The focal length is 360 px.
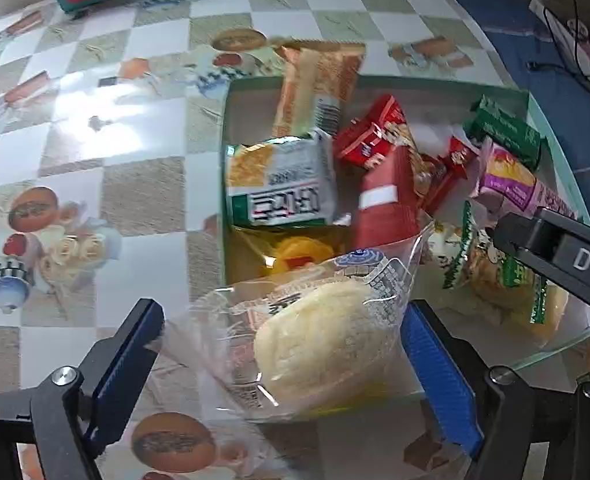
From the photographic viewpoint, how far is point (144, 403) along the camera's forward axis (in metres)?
0.18

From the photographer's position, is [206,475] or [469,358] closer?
[469,358]

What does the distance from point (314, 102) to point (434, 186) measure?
0.341 ft

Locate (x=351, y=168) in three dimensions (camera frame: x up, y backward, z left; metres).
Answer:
(0.043, -0.214, -0.035)

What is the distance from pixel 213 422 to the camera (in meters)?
0.19

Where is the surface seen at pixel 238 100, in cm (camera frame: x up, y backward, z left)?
(10.3, -24.8, 4.2)

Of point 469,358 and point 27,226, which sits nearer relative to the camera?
point 469,358

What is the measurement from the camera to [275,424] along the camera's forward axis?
0.19m

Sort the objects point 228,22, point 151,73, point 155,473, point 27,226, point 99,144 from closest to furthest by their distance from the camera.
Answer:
point 155,473
point 27,226
point 99,144
point 151,73
point 228,22

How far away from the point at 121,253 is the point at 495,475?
231mm

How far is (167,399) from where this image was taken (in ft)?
0.62

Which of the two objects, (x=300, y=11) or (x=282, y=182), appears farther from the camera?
(x=300, y=11)

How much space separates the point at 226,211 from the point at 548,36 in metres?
0.55

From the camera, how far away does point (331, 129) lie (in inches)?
8.53

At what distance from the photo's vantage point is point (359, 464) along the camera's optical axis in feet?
0.59

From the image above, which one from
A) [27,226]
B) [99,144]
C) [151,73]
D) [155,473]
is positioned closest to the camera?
[155,473]

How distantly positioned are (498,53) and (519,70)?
0.108 ft

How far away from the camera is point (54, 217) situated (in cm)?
22.2

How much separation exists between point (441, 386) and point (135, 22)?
0.41 metres

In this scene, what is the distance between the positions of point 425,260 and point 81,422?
19.8 cm

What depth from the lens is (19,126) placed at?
248 mm

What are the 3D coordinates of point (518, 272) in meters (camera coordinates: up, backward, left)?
(-0.023, -0.186, -0.136)

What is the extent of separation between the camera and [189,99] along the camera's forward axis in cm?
26.8
